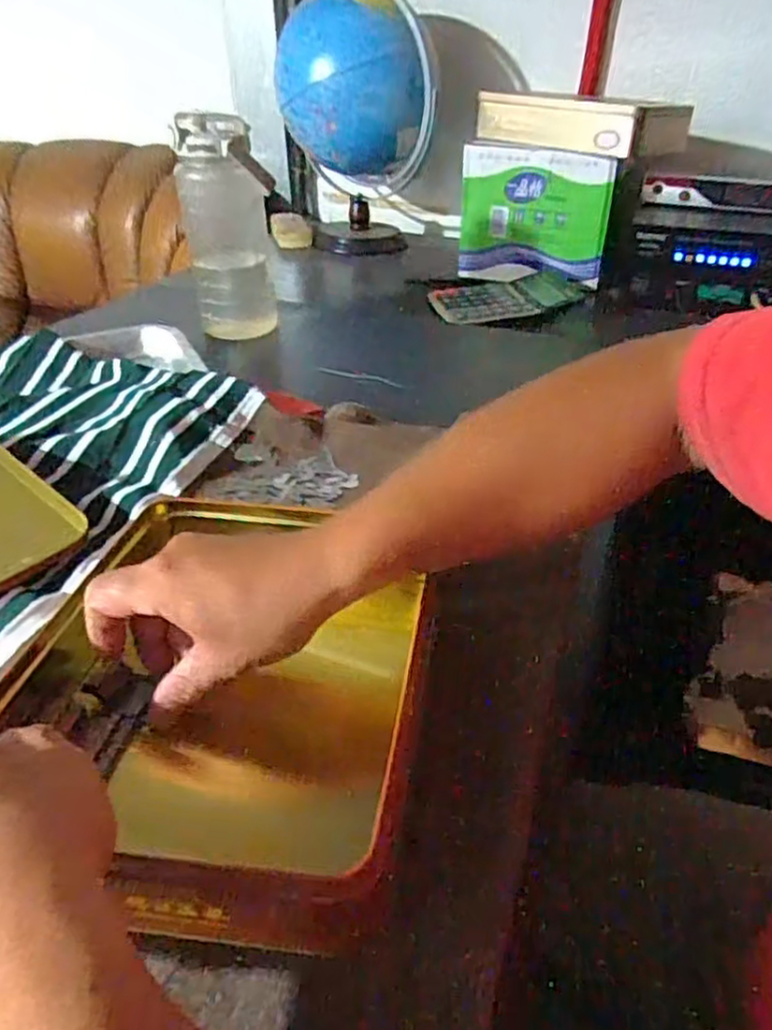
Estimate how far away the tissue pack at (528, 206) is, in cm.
107.3
